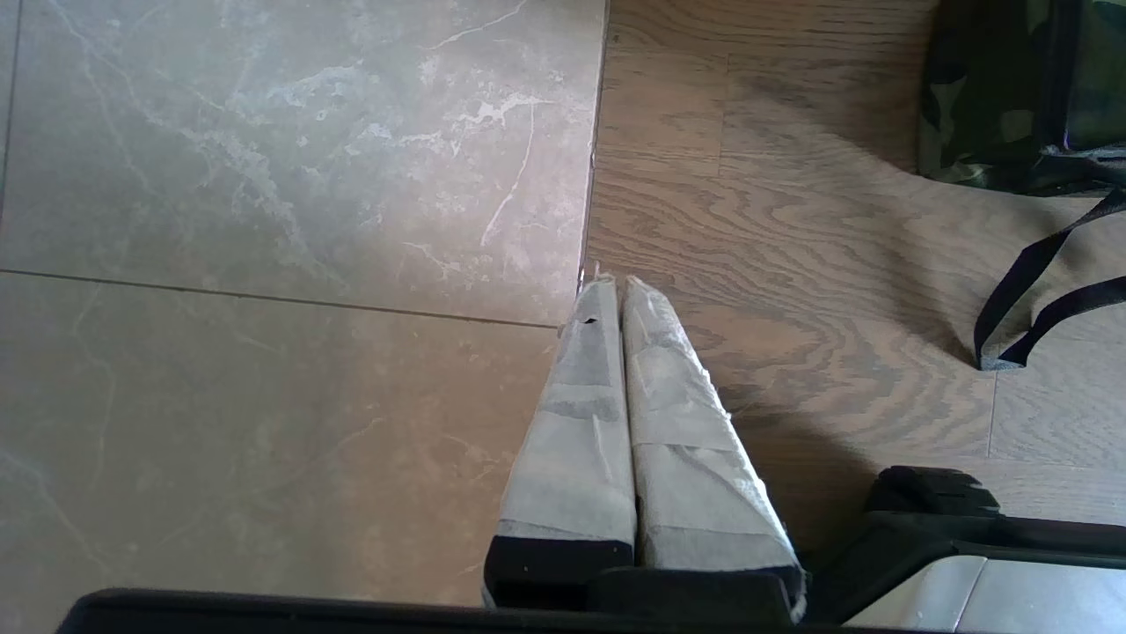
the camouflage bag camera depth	0.44 m
